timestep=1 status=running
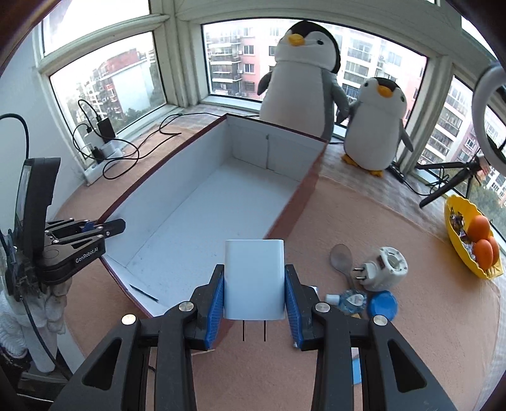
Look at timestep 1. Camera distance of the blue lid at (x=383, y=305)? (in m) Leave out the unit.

0.207

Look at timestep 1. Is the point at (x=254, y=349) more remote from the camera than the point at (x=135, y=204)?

nope

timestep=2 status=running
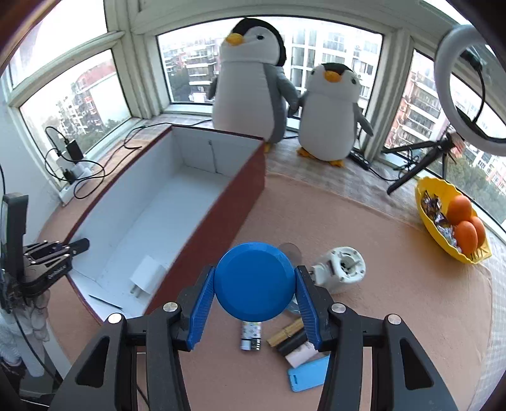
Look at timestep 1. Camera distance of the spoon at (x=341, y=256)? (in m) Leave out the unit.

0.256

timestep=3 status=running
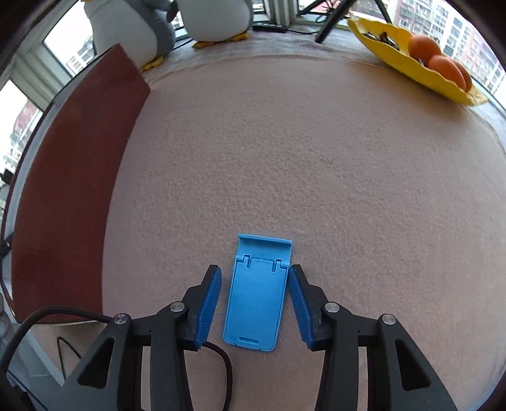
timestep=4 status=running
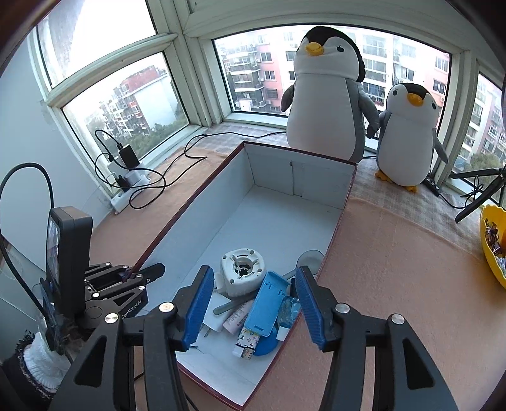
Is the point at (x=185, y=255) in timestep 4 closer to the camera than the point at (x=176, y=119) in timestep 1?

yep

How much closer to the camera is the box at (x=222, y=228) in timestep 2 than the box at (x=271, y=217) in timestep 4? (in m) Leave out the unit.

0.101

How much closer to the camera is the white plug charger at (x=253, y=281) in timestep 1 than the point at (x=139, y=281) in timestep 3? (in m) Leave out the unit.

0.035

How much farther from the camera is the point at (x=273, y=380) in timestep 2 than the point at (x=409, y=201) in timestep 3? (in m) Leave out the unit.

0.055

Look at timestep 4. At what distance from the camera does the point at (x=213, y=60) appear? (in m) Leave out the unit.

0.454

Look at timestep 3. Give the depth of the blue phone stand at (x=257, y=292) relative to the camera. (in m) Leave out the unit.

0.117

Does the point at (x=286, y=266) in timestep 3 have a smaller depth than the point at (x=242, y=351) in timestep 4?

yep

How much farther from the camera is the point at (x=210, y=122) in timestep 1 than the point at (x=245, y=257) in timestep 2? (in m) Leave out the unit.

0.398

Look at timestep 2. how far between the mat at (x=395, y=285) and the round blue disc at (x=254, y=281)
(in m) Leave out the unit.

0.266

